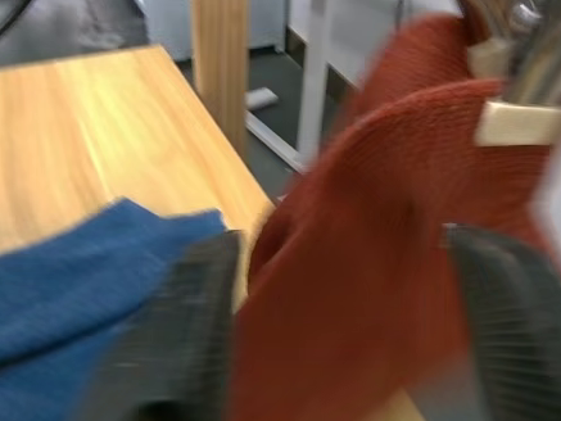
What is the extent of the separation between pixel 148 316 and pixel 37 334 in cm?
21.6

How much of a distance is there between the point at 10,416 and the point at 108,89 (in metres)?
0.303

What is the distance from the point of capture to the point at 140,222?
326 mm

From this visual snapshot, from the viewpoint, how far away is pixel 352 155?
0.119m

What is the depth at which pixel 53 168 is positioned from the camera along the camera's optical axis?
37.2cm

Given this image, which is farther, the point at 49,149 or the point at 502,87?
the point at 49,149

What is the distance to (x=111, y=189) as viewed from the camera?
0.358 m

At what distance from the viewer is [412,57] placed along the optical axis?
0.446 ft

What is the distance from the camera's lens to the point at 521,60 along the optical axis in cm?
10.1

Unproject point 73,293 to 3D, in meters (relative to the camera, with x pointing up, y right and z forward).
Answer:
(-0.045, -0.113, 0.281)

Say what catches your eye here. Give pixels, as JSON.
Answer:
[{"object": "hanging red fabric", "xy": [393, 270]}]

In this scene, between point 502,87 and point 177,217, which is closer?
point 502,87

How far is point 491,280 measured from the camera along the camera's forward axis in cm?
7.8

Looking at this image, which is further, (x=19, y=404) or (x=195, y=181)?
(x=195, y=181)

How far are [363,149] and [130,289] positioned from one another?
20.6 cm

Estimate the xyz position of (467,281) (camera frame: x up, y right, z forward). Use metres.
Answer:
(-0.012, 0.032, 0.085)

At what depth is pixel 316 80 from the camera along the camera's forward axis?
44.73 inches

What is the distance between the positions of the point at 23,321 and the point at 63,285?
3.0cm
